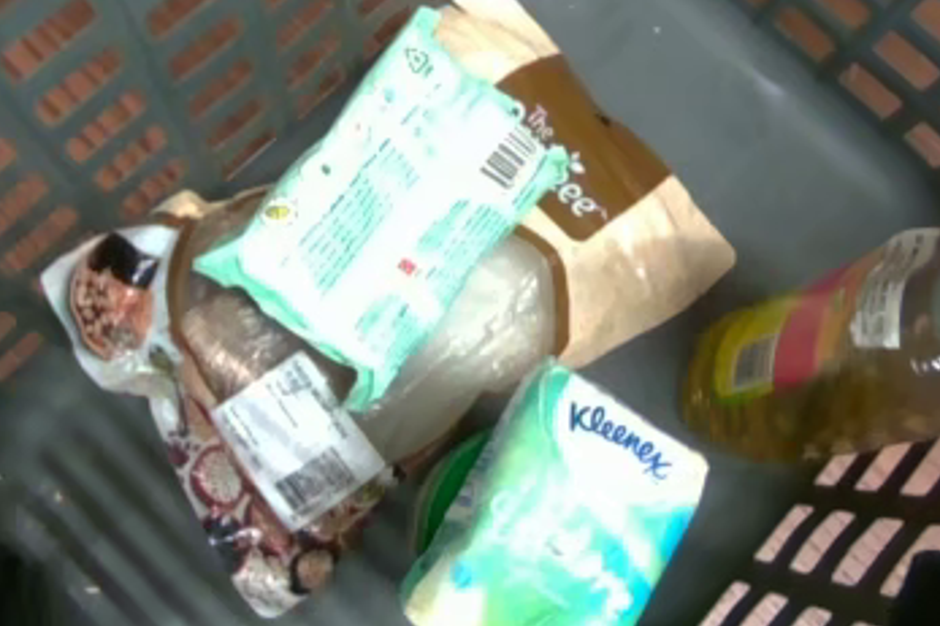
The white barcode label at (307, 456) is roughly 4 cm across.
Of the green wipes pack at (429, 169) and the oil bottle, the one farther from the camera is the green wipes pack.
The white barcode label at (307, 456) appears at a camera distance of 29 cm.
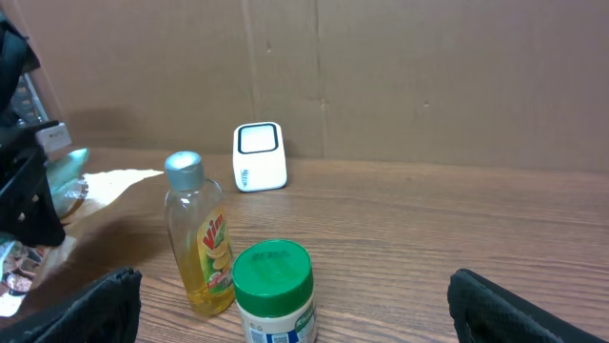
The green-lidded container is roughly 6 cm across.
The green-lidded container appears at a camera distance of 25 cm.
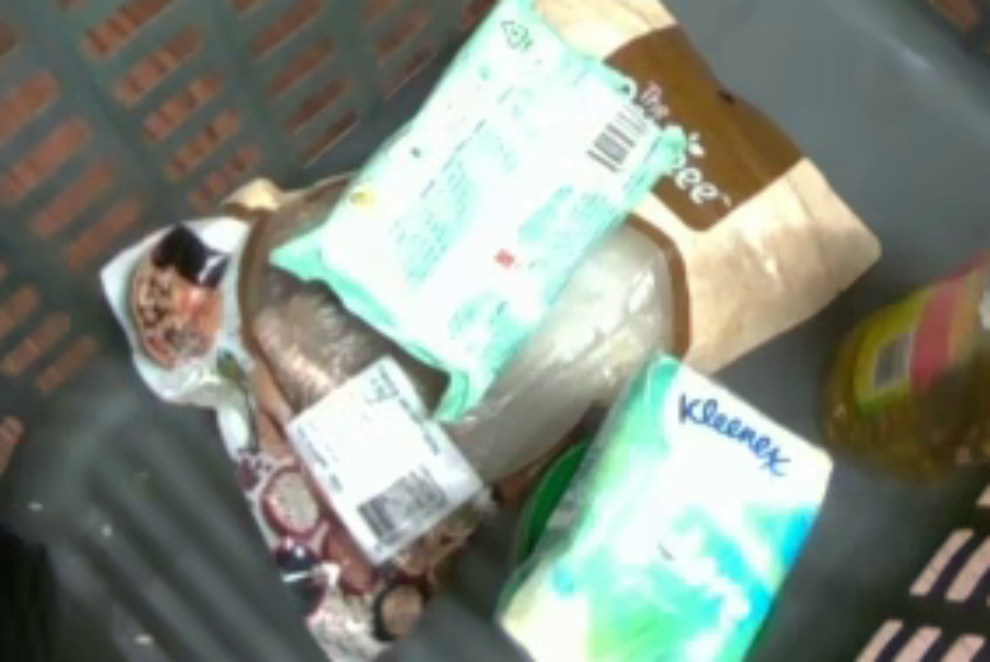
The white barcode label at (383, 460) appears at a camera distance of 33 cm.
